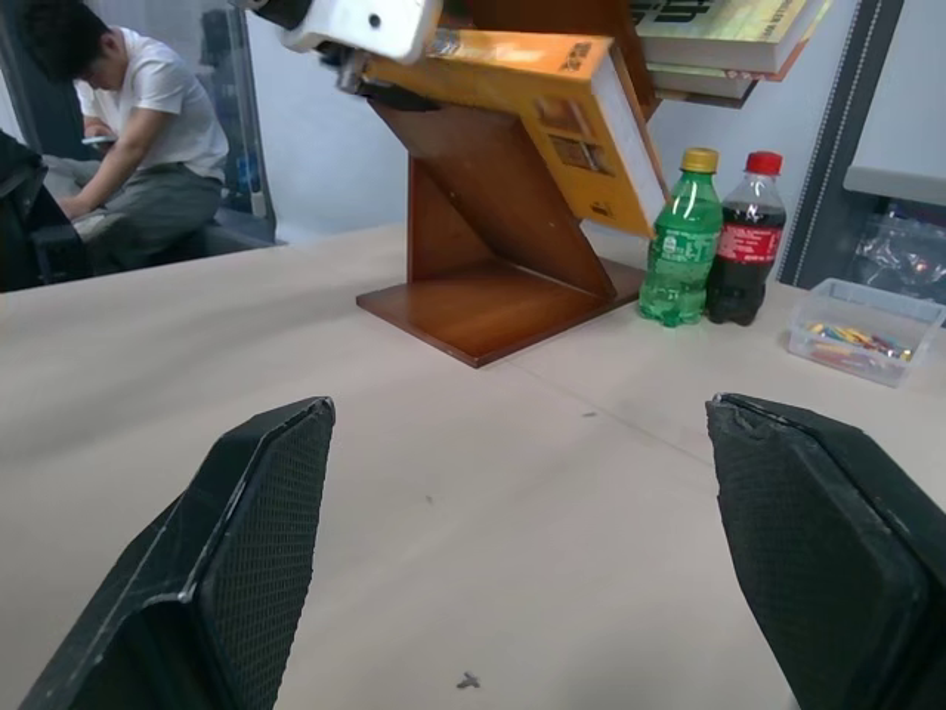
Operator: Which way, right or left, should the book at <747, 36> be pushed, as seen from the camera, to bring it to the middle of the picture?
Robot: Left
Operator: Pushing the book at <747, 36> rightward: does that bring it nearer the image centre?
Robot: No
